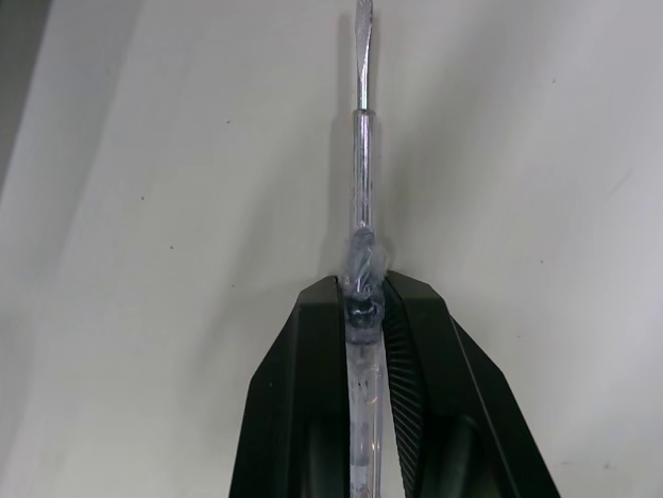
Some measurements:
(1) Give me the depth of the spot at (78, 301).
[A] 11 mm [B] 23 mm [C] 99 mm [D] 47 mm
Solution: [C]
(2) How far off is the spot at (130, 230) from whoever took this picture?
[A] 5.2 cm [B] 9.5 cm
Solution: [B]
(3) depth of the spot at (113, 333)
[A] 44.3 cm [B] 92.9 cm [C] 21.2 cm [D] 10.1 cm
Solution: [D]
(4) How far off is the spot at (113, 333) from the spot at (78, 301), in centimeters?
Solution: 1.1 cm
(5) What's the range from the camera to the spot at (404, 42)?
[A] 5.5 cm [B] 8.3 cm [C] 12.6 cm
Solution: [B]
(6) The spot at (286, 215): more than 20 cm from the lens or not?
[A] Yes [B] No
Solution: [B]
